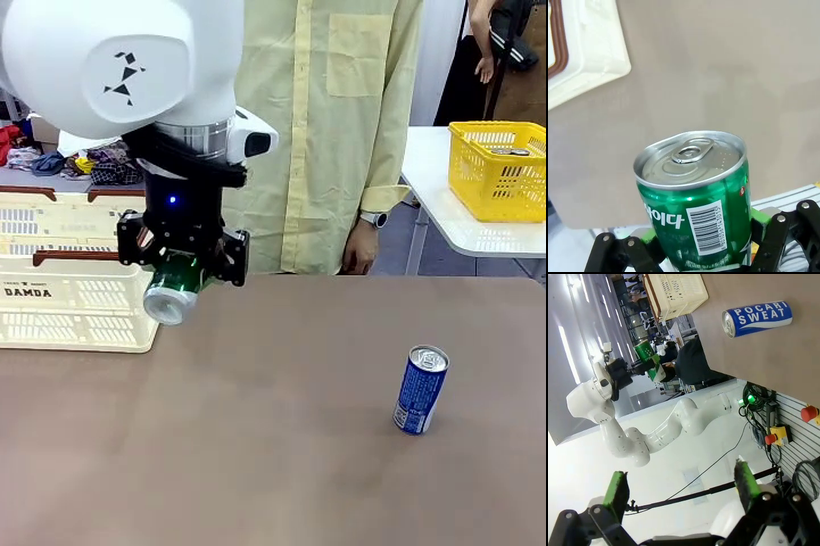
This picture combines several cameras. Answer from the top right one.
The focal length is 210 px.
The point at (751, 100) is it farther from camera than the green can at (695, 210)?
yes
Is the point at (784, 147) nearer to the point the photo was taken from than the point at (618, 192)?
yes
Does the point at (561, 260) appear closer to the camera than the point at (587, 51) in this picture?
no
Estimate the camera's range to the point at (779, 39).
33 centimetres
